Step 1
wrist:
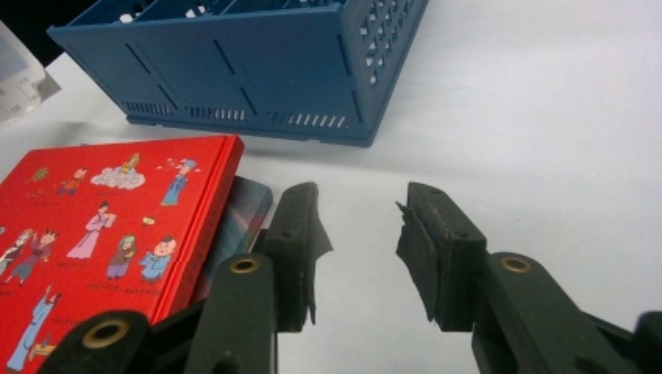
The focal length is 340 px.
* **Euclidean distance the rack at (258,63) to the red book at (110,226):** 127 millimetres
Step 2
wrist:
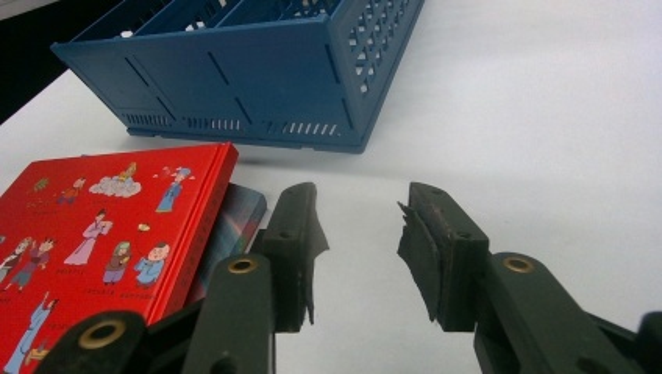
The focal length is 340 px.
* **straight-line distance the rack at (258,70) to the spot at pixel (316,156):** 71 millimetres
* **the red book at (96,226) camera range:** 195 millimetres
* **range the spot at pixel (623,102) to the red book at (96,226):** 325 millimetres
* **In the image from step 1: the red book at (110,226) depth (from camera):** 185 millimetres
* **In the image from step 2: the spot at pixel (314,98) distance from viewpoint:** 212 millimetres
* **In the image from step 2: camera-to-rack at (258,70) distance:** 209 millimetres
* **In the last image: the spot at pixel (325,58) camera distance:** 184 millimetres
